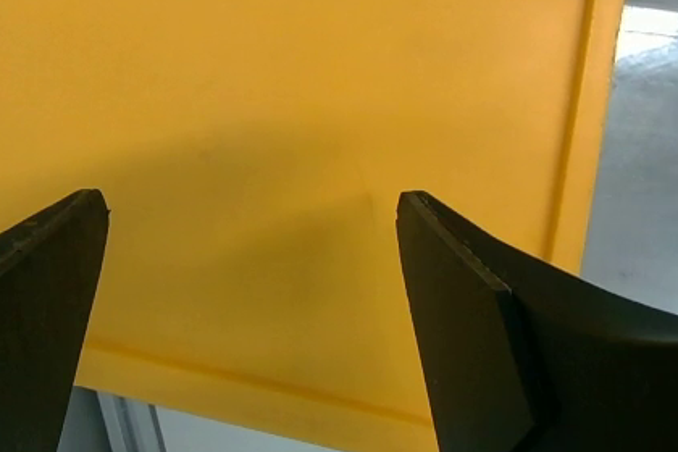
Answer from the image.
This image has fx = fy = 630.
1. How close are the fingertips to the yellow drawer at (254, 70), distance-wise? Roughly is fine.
I estimate 0.06 m.
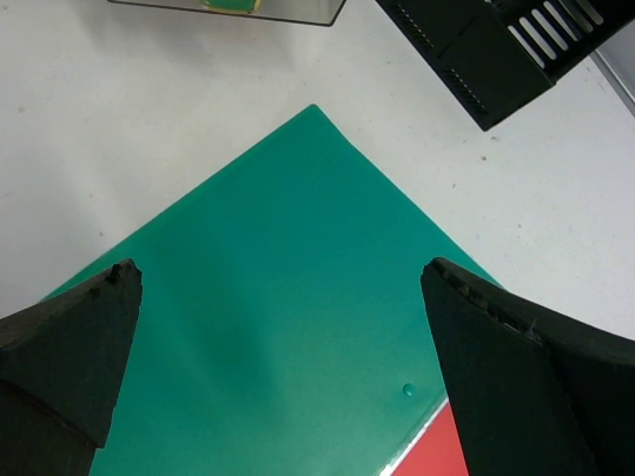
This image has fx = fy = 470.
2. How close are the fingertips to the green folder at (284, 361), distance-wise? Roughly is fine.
I estimate 0.20 m.
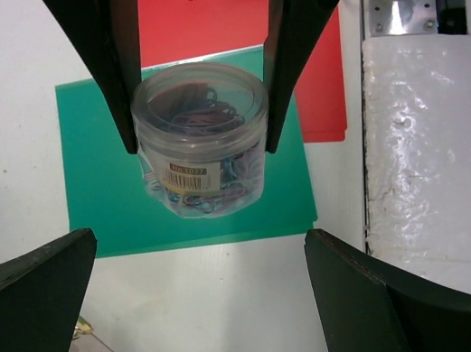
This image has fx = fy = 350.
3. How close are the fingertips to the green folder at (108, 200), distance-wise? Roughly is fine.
I estimate 0.33 m.
